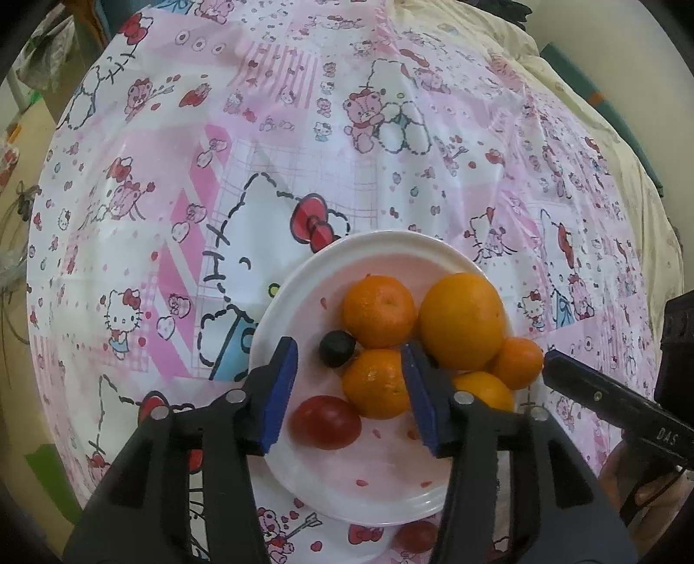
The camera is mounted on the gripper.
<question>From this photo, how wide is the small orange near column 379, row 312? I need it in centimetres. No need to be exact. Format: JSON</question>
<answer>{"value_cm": 4}</answer>
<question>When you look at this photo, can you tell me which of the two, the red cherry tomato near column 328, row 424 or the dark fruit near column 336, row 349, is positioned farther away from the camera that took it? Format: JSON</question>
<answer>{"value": "dark fruit"}</answer>
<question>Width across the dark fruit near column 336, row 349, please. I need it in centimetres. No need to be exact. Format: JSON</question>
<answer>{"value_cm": 2}</answer>
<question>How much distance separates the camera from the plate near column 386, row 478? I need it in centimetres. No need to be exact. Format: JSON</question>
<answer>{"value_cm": 14}</answer>
